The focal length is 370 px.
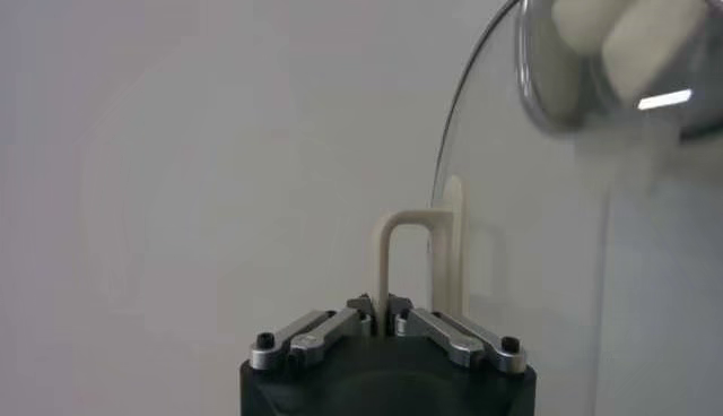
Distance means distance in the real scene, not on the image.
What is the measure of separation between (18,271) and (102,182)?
181 millimetres

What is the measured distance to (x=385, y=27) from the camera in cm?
54.3

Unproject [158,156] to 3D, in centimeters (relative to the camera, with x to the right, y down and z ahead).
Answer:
(-30.9, -8.0, 55.8)

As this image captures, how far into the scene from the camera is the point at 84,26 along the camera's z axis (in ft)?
1.80

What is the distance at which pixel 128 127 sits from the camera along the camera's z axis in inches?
21.95

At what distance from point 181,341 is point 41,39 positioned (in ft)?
1.63

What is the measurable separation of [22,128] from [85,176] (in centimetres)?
12.0

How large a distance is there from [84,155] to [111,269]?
0.573 feet

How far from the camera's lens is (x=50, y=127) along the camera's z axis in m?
0.55

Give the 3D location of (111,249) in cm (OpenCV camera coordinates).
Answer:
(-37.6, 5.9, 55.0)

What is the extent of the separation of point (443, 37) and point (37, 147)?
62.4cm

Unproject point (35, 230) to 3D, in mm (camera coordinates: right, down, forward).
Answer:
(-488, 31, 547)

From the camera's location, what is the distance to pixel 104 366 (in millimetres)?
553

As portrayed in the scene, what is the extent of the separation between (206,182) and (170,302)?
187 mm

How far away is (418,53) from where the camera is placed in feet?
1.78

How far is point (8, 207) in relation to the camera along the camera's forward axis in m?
0.55

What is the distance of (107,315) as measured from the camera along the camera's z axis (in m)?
0.55

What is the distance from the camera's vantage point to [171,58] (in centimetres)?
55.3
